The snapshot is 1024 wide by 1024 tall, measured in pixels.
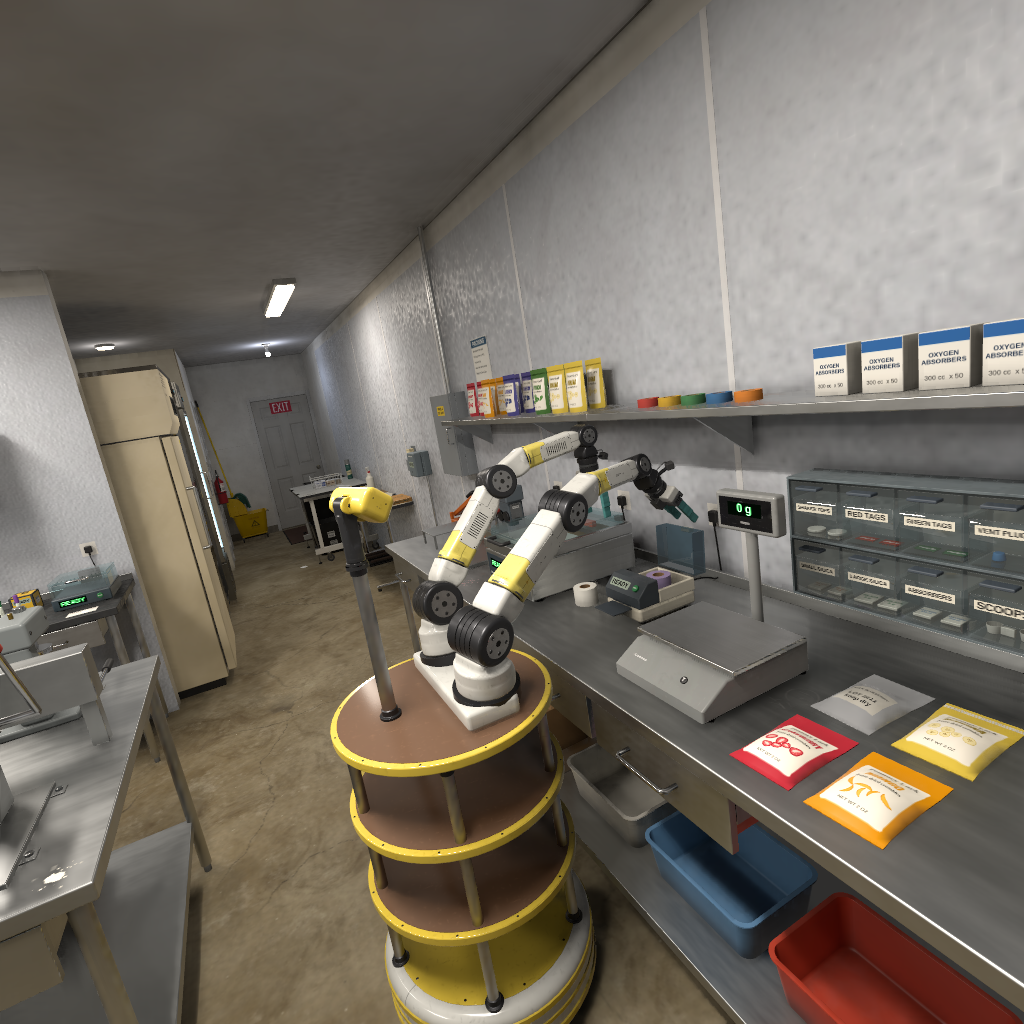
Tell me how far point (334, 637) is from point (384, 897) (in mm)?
3158

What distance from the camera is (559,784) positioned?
1.467 metres

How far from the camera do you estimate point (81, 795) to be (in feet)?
4.412

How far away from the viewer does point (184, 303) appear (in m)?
4.481

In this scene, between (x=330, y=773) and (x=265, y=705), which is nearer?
(x=330, y=773)

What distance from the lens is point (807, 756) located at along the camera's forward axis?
3.469ft

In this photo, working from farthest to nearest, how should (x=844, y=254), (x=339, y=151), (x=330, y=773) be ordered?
(x=330, y=773)
(x=339, y=151)
(x=844, y=254)

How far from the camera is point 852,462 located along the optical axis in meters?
1.467

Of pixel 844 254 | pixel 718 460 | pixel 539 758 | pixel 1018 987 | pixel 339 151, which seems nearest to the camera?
pixel 1018 987

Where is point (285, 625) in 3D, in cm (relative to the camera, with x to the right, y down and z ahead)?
(-192.0, 96.2, 491.0)

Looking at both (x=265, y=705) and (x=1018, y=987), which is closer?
(x=1018, y=987)

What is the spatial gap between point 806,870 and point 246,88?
2.732m

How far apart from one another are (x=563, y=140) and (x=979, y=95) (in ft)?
4.689

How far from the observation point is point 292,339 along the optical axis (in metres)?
7.435

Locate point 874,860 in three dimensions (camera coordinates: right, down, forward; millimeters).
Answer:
(532, 512, 851)

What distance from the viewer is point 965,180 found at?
3.694 feet

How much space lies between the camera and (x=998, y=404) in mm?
947

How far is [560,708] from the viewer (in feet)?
5.437

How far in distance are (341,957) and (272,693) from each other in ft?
7.013

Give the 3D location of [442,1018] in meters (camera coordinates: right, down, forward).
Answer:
(-0.170, 1.239, 1.416)

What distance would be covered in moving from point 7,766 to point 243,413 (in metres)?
8.120

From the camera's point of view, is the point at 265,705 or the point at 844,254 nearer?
the point at 844,254

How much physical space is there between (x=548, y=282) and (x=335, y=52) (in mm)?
1104
